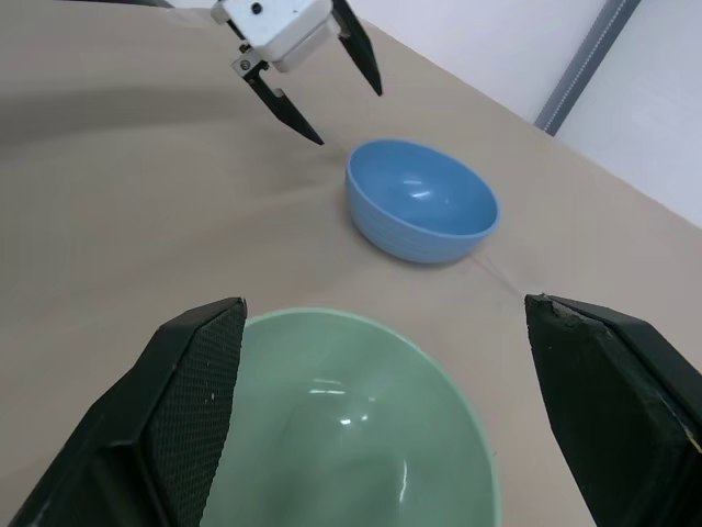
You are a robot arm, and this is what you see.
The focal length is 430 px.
| point (338, 276) depth value | 31.4 cm |
| point (224, 354) camera distance | 8.7 cm |
| point (694, 231)–point (338, 276) distance | 60.1 cm |
| point (625, 327) vs point (495, 265) nearer camera | Point (625, 327) |
| camera-nearest of point (694, 231) and point (566, 430) | Point (566, 430) |
| viewer distance to point (577, 400) | 7.7 cm |
